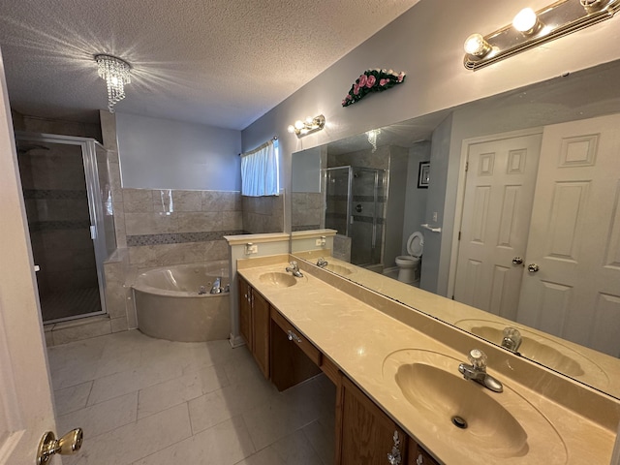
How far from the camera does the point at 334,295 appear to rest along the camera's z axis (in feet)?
5.76

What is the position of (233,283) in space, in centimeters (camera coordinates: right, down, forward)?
(-72, 48, 239)

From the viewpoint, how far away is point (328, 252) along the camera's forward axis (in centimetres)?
223

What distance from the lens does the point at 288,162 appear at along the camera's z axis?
2.57 metres

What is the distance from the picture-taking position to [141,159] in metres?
3.20

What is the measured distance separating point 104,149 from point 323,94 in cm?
269

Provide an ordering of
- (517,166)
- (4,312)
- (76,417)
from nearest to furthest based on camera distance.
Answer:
(4,312)
(517,166)
(76,417)

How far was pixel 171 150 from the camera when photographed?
132 inches

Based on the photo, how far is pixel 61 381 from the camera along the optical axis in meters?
1.98

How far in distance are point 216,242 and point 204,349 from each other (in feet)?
5.66

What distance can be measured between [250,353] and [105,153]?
2.85 m

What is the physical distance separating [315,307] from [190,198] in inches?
110

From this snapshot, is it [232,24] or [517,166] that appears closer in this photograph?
[517,166]

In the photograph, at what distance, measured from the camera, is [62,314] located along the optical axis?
2691 millimetres

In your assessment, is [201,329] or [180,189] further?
[180,189]

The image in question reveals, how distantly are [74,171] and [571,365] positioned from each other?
4.40m

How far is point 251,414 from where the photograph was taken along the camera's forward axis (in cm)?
172

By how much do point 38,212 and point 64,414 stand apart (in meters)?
2.83

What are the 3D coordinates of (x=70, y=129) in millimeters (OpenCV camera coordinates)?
(-3208, -1380, 3363)

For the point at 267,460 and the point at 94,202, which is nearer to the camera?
the point at 267,460

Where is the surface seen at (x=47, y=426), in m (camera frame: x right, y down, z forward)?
(-0.57, 0.42, 0.55)

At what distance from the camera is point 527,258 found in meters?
1.01

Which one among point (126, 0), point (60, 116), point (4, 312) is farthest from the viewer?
point (60, 116)
